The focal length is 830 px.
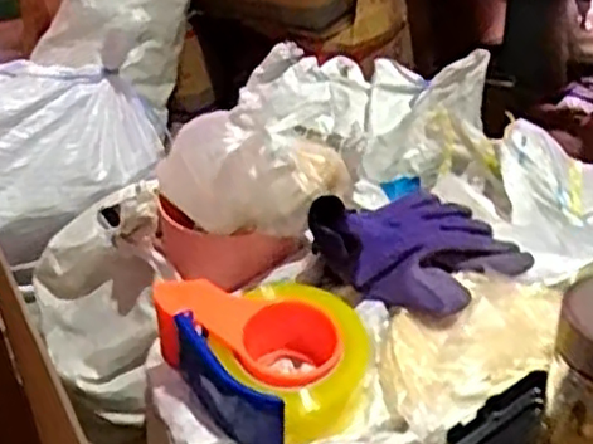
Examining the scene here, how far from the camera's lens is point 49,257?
2.977ft

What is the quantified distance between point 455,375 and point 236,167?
0.256m

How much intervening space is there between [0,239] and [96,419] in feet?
0.901

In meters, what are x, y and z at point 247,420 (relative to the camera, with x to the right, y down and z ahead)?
(-0.038, 0.154, 0.641)

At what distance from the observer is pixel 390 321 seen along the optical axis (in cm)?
68.0

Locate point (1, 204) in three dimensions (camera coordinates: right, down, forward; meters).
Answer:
(-0.358, -0.021, 1.008)

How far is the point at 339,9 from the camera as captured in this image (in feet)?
7.220

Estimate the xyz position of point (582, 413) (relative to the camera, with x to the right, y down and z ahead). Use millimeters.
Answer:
(182, 122, 524)

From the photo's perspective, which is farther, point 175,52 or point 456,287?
point 175,52

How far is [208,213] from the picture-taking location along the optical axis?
30.29 inches

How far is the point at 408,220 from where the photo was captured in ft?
2.428

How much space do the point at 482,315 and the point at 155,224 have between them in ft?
1.078

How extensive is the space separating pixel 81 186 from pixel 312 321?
1.508 feet

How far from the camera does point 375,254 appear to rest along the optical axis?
0.682m

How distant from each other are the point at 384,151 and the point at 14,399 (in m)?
0.591

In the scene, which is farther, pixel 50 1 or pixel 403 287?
pixel 50 1

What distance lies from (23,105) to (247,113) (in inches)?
15.97

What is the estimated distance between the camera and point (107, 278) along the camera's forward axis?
35.17 inches

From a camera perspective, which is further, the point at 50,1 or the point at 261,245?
the point at 50,1

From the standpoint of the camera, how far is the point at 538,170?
0.881 meters

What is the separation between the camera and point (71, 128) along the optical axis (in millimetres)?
1005

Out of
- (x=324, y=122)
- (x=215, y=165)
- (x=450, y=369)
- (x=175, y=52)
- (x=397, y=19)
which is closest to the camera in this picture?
(x=450, y=369)

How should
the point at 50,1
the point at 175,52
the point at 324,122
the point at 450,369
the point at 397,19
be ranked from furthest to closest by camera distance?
1. the point at 50,1
2. the point at 397,19
3. the point at 175,52
4. the point at 324,122
5. the point at 450,369
